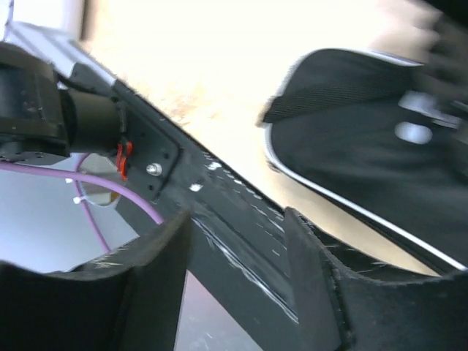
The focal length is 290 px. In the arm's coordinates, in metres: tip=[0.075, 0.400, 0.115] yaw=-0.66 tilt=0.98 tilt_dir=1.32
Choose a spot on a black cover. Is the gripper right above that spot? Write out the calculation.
Black cover: at (337, 115)
Where the gripper would land: (300, 200)
Gap right in the image ≈ 0.033 m
Gap up in the image ≈ 0.061 m
Image right, in the arm's axes = (cos(yaw), sin(yaw)) = (cos(-0.66), sin(-0.66)) = (0.790, -0.613)
Image up, in the arm's axes = (-sin(yaw), cos(yaw)) = (0.613, 0.790)
Move = gap right * image right + gap up * image up = 0.033 * (0.790, -0.613) + 0.061 * (0.613, 0.790) = (0.063, 0.028) m
Goal = tip + move = (0.075, 0.400) + (0.063, 0.028) = (0.138, 0.428) m
Length of the move = sqrt(0.063^2 + 0.028^2) = 0.069 m
Lined up (within 0.02 m)? 0.069 >= 0.02, so no
